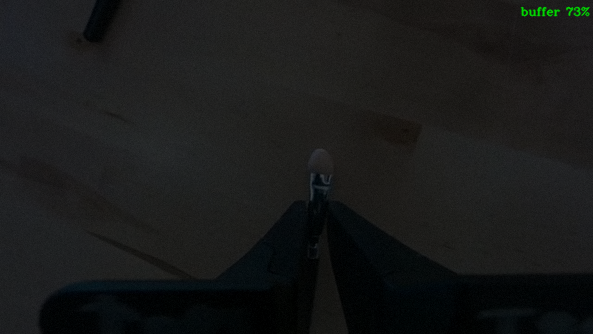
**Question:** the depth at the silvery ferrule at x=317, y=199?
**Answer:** Roughly 10.4 cm from the viewpoint.

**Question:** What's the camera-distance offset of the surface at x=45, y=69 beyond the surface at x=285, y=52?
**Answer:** by 2.6 cm

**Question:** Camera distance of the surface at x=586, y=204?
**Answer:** Roughly 8.7 cm from the viewpoint.

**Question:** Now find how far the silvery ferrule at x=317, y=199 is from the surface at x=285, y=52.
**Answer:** Around 5.3 cm, point to point.

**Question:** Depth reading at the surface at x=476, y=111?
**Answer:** It's roughly 9.4 cm from the lens.

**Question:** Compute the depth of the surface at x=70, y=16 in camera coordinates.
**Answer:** About 13.0 cm.

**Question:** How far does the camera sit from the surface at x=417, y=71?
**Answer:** It's roughly 9.8 cm from the lens.

